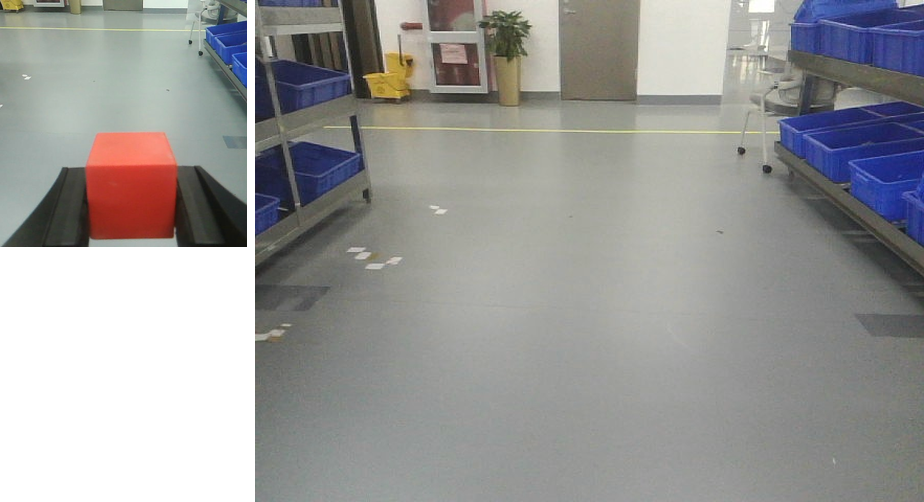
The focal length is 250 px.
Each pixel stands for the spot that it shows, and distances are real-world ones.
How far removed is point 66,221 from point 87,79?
2.44 meters

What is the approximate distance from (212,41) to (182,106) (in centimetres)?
88.8

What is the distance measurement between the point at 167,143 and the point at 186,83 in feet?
7.67

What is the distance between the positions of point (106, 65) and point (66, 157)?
1.47m

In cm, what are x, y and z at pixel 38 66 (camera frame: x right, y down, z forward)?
(-90.7, -61.5, 275.5)

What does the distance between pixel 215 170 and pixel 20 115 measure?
142.5 cm

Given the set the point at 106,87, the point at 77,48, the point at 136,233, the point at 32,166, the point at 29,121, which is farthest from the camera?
the point at 77,48

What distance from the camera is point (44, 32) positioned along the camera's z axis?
3830mm

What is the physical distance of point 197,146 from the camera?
5.266 ft

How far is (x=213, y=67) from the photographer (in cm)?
263.4

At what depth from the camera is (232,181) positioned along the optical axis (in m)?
1.36

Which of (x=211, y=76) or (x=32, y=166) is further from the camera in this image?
(x=211, y=76)

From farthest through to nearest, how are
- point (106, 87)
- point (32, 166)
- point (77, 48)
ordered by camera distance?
point (77, 48), point (106, 87), point (32, 166)

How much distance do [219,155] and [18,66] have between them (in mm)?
2226

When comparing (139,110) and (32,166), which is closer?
(32,166)

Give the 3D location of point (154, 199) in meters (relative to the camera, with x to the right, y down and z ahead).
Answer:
(0.012, 0.029, 0.100)

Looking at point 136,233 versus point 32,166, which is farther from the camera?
point 32,166

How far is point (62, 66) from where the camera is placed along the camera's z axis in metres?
2.76

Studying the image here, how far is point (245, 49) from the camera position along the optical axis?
208.6cm

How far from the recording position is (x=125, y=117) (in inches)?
74.72

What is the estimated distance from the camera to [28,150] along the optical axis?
5.302 feet

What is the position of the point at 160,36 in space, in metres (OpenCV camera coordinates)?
(0.527, -1.233, 3.569)

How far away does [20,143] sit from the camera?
1.67m
